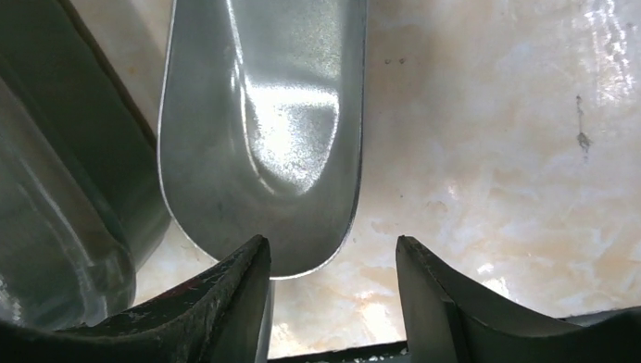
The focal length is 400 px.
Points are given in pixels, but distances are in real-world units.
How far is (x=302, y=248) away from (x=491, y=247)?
8.6cm

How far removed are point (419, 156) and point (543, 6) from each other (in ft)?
0.229

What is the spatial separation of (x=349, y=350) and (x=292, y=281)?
2.22 inches

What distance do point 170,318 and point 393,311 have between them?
15.8 cm

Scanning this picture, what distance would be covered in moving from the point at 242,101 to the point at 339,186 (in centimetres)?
5.6

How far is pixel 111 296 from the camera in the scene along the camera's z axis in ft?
0.517

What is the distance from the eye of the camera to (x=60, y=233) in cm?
14.1

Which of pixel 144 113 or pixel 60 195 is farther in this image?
pixel 144 113

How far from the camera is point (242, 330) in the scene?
10.6 centimetres

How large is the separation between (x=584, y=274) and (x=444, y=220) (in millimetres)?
66

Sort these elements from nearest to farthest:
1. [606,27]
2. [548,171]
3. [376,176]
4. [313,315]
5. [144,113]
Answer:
1. [606,27]
2. [548,171]
3. [376,176]
4. [144,113]
5. [313,315]

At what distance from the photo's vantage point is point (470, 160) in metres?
0.162

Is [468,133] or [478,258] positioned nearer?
[468,133]

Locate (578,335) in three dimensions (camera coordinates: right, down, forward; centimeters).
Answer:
(2.7, 1.6, 4.0)

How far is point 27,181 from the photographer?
0.134 metres

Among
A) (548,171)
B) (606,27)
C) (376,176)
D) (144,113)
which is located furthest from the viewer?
(144,113)

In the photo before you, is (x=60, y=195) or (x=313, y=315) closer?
(x=60, y=195)

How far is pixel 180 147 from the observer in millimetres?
164

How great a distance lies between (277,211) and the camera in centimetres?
18.2

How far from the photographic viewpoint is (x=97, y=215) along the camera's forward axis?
14.8 centimetres

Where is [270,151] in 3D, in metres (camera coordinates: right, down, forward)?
(-0.022, -0.013, 0.182)

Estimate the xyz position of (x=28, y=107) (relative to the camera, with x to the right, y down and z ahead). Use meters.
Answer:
(-0.097, -0.024, 0.138)

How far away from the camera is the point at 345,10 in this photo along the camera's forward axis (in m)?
0.150
